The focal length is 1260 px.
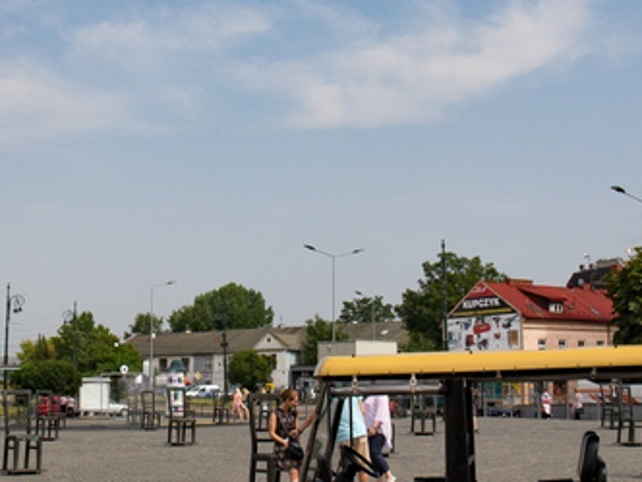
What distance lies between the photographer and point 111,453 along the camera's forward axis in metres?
29.4

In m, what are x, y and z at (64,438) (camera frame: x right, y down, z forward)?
(-7.83, 6.03, 38.41)

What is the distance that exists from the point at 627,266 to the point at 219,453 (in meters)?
25.5

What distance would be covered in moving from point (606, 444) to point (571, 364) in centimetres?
2510

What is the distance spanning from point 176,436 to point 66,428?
31.8 ft

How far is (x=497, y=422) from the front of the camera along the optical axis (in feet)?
164

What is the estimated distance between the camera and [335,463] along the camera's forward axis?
9.20 m

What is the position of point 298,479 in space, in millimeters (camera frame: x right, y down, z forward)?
(-161, 1709, 9073)

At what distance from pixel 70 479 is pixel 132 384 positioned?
188 ft

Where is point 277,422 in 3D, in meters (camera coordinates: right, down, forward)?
(-0.59, 2.48, 17.20)

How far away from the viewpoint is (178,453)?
95.7 ft

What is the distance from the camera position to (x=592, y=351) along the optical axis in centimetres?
880

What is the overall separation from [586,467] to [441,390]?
4.20ft

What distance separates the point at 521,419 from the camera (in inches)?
2236

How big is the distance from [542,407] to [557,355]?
50.4m

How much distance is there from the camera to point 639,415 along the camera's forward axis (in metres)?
46.4

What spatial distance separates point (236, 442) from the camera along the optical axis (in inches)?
1385

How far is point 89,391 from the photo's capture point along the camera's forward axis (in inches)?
2576
